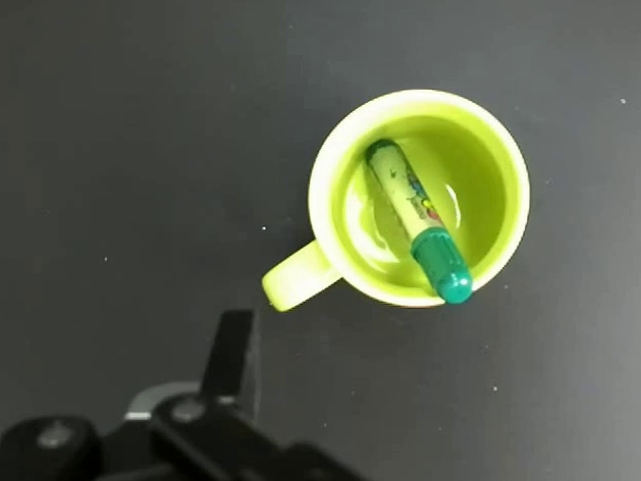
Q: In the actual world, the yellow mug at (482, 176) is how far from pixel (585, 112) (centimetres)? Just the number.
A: 8.2
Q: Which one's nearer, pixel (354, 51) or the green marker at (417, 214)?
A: green marker at (417, 214)
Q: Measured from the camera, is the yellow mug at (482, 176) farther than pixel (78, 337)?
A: nope
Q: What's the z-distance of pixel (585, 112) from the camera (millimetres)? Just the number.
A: 381
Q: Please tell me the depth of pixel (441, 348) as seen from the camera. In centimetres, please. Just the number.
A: 38.7
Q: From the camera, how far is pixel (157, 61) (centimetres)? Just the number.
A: 40.8
